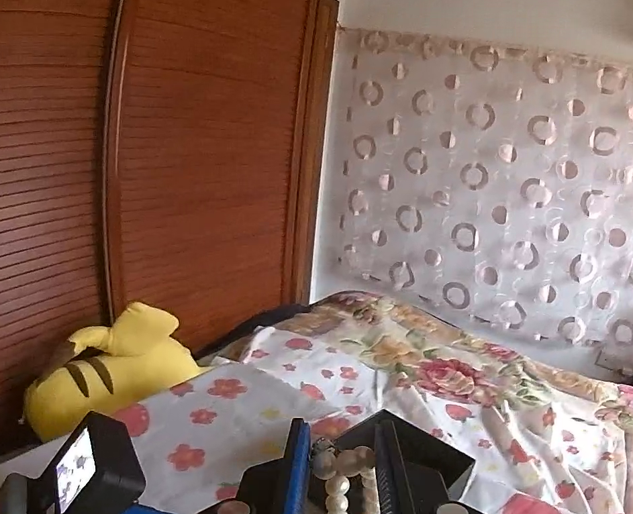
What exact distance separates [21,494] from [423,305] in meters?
2.195

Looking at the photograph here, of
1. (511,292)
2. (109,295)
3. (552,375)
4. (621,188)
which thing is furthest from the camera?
(511,292)

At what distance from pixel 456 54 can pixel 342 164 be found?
920 millimetres

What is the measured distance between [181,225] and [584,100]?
1828mm

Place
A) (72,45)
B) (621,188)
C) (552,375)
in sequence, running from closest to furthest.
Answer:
(72,45)
(552,375)
(621,188)

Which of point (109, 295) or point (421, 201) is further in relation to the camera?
point (421, 201)

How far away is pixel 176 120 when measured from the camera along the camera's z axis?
3.220ft

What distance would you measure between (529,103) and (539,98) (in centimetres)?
5.4

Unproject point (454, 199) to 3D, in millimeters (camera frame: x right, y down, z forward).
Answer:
(701, -313, 2050)

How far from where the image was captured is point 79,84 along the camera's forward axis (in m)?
0.762

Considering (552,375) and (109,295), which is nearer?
(109,295)

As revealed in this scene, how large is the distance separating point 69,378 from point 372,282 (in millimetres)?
1921

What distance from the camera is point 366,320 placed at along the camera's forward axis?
1395mm

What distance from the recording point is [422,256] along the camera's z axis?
2.200 metres

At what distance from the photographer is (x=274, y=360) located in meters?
1.078

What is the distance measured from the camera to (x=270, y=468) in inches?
3.52

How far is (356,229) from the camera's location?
2.405 metres

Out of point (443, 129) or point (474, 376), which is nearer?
point (474, 376)

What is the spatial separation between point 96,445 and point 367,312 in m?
1.271

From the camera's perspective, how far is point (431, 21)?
1952 mm

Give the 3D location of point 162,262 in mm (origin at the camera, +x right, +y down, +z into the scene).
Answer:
(-403, 4, 1037)

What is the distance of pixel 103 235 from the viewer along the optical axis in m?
0.872

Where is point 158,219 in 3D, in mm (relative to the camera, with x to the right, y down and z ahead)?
(-400, -107, 1002)
